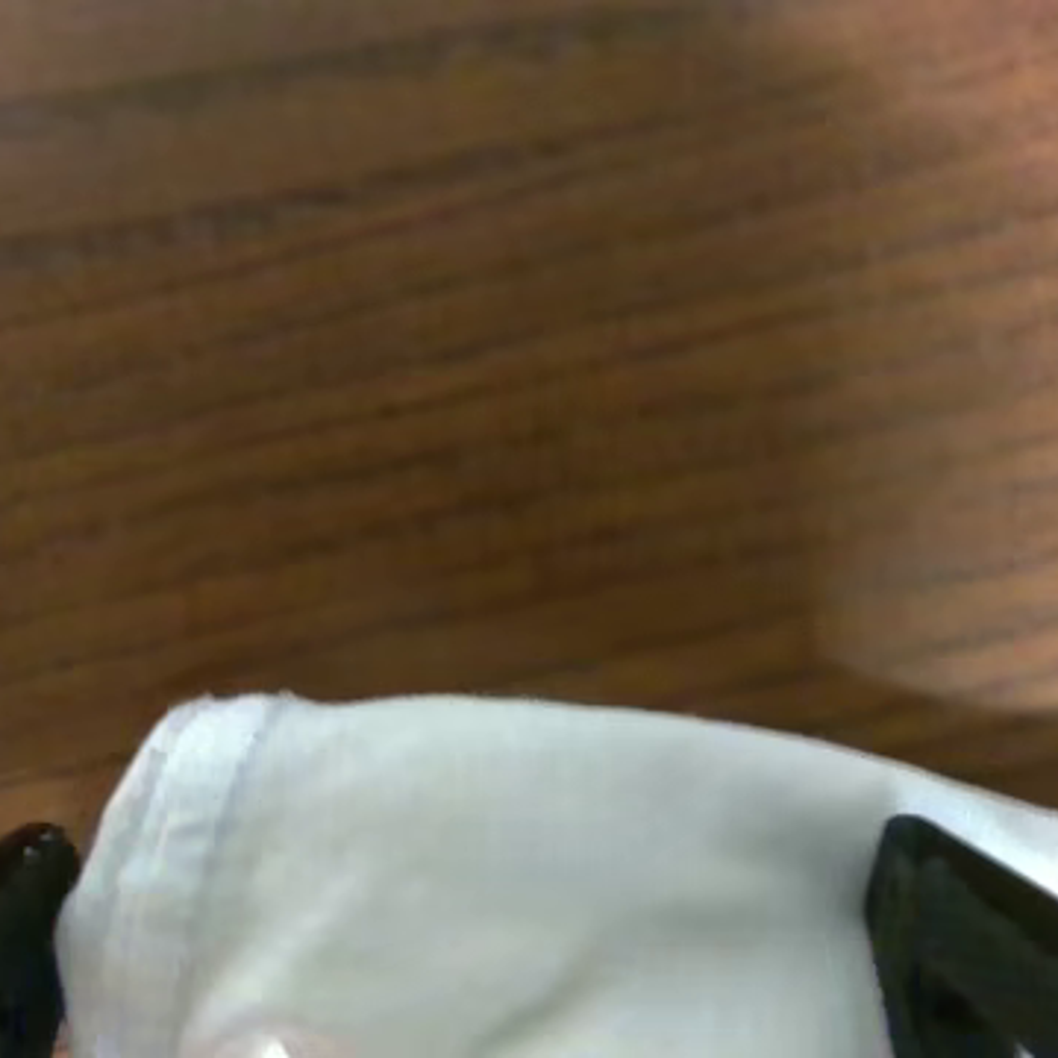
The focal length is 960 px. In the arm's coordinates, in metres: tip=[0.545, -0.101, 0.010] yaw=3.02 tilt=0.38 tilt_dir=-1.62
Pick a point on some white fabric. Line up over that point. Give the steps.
White fabric: at (407, 877)
Going straight down, the gripper lands at: (448, 857)
Gap right in the image ≈ -0.004 m
Gap up in the image ≈ -0.002 m
Image right, in the arm's axes = (cos(yaw), sin(yaw)) = (cos(3.02), sin(3.02)) = (-0.993, 0.121)
Image up, in the arm's axes = (-sin(yaw), cos(yaw)) = (-0.121, -0.993)
Move = gap right × image right + gap up × image up = -0.004 × (-0.993, 0.121) + (-0.002) × (-0.121, -0.993) = (0.004, 0.002) m
New position = tip + move = (0.545, -0.101) + (0.004, 0.002) = (0.549, -0.099) m
Length of the move = √(0.004² + 0.002²) = 0.004 m
Lined up already (within 0.02 m)? 0.004 < 0.02, so yes
